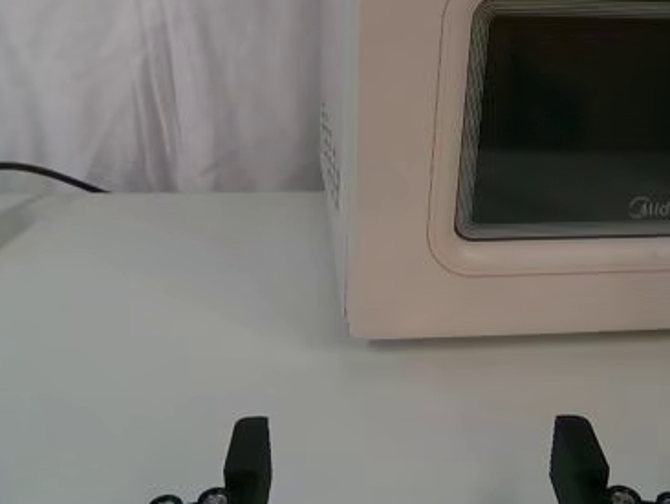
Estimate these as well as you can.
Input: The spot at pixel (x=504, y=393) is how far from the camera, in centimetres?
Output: I'd say 37.8 centimetres.
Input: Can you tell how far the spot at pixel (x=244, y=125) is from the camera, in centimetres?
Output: I'd estimate 67.3 centimetres.
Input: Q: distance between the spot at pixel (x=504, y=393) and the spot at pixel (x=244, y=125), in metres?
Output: Looks like 0.391 metres.
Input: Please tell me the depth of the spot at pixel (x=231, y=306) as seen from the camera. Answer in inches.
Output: I'd estimate 18.1 inches.
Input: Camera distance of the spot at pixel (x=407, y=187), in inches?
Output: The camera is 14.0 inches from the spot at pixel (x=407, y=187).
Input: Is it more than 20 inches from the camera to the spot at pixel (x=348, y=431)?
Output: no
